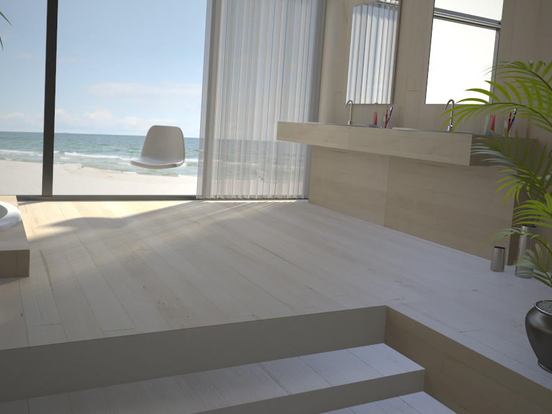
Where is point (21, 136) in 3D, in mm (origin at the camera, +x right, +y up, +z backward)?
(-6247, 1730, -13735)

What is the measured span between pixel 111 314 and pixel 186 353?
0.33 meters

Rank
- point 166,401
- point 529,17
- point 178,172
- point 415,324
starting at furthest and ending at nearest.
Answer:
point 178,172
point 529,17
point 415,324
point 166,401

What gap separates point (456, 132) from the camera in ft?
11.2

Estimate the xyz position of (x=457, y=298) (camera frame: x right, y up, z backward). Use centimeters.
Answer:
(86, -43, -264)

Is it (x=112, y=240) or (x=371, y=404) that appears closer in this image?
(x=371, y=404)

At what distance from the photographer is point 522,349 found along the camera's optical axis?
81.3 inches

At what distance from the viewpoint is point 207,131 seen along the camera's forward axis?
5025 mm

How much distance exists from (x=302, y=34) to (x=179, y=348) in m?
3.90

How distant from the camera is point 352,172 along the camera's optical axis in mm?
4808

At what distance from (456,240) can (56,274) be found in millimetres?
2493

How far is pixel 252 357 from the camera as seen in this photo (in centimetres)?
220

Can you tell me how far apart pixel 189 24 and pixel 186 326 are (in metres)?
13.7

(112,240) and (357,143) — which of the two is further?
(357,143)

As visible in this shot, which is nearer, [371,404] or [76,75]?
[371,404]

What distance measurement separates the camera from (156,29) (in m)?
14.4

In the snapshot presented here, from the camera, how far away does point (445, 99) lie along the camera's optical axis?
398cm

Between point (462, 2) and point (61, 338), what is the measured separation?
3.35m

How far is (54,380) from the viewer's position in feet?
6.15

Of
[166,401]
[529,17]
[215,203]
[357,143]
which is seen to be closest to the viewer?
[166,401]

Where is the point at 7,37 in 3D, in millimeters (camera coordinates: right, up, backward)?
(-6414, 4050, -13211)

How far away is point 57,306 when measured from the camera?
2201 millimetres

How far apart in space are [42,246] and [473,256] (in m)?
2.59
